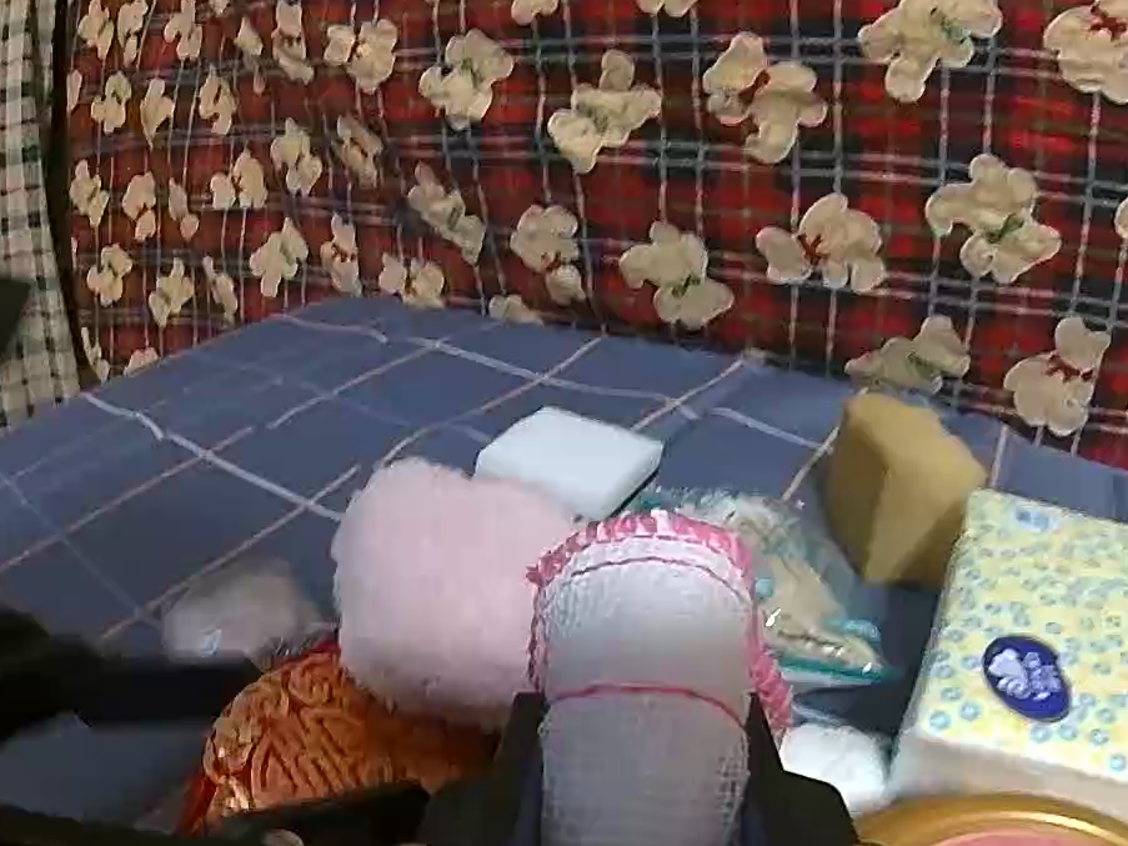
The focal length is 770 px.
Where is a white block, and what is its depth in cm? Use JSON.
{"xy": [572, 452], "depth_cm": 30.2}
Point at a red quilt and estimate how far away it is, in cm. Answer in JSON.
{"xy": [872, 96], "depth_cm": 36.0}
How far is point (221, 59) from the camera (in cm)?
58.4
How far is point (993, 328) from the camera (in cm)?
40.3
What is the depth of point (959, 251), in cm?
38.7
